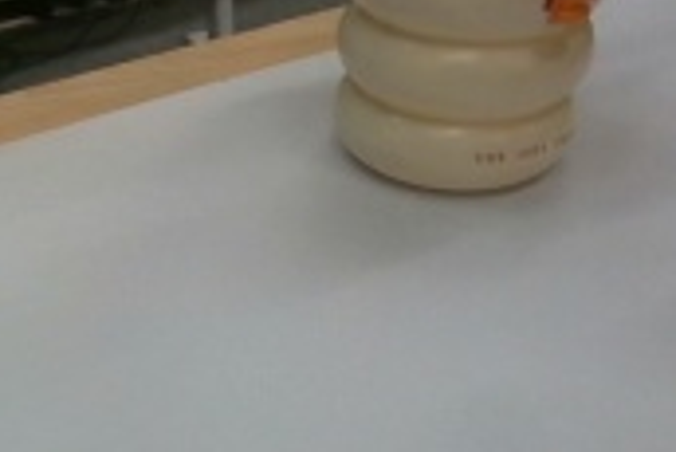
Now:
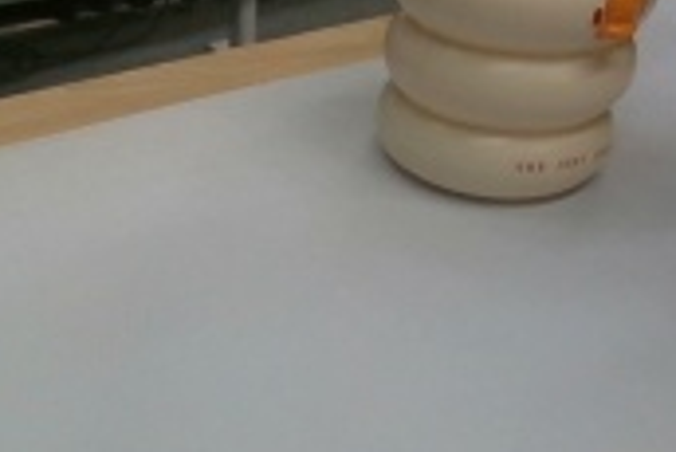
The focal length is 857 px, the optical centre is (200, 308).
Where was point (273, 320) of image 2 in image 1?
[230, 327]
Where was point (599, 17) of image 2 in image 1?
[550, 1]
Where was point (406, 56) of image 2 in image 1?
[360, 50]
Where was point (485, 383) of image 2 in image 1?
[446, 384]
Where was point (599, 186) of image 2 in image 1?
[564, 173]
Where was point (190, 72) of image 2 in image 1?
[151, 71]
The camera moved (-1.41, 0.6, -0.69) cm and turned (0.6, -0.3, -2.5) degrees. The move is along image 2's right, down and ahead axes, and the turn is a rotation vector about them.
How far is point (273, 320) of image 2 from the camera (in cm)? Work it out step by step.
In image 1: (230, 327)
Lens distortion: small
Corrected for the turn = (230, 327) rotated by (-0.6, 0.3, 2.5) degrees = (233, 337)
Shift in x = 233 - 273 = -40 px
Pixels from centre = 233 - 200 = 33 px
Depth = (focal length · move right - pixels from centre · move ahead) / shift = (857 · (-1.41) - 33 · (-0.69)) / (-40) = (-1208.37 - (-22.77)) / (-40) = -1185.6 / (-40) = 29.6 cm
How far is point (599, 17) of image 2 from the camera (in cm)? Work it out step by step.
In image 1: (550, 1)
Lens distortion: small
Corrected for the turn = (550, 1) rotated by (-0.6, 0.3, 2.5) degrees = (567, 26)
Shift in x = 567 - 599 = -32 px
Pixels from centre = 567 - 200 = 367 px
Depth = (focal length · move right - pixels from centre · move ahead) / shift = (857 · (-1.41) - 367 · (-0.69)) / (-32) = (-1208.37 - (-253.23)) / (-32) = -955.14 / (-32) = 29.8 cm
